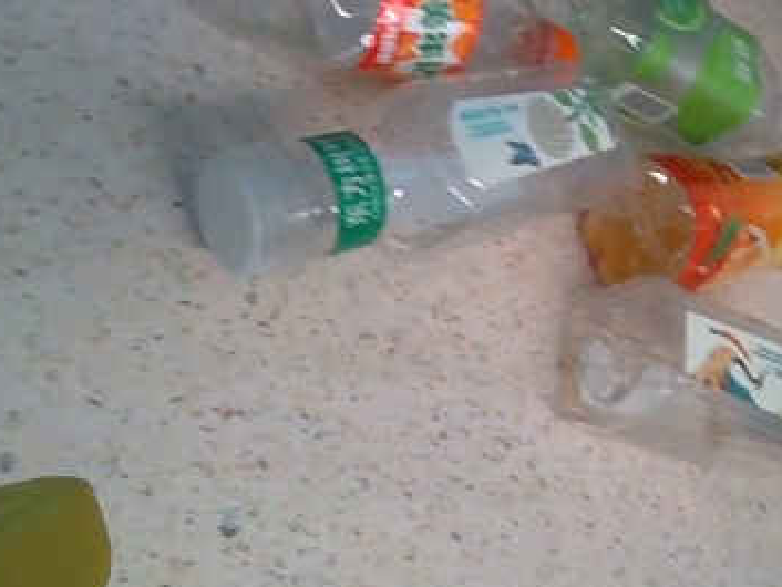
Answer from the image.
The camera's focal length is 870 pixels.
[request] From the bottle at pixel 678,377, is the gripper toward the left or right edge of the image?
[reply] Left
[request] Quick check: is the white label at pixel 736,362 left or right of the hand in the frame?
[reply] Right
[request] Would the gripper's fingertips be short of the white label at pixel 736,362 after a 50 centimetres push forward?
[reply] Nope
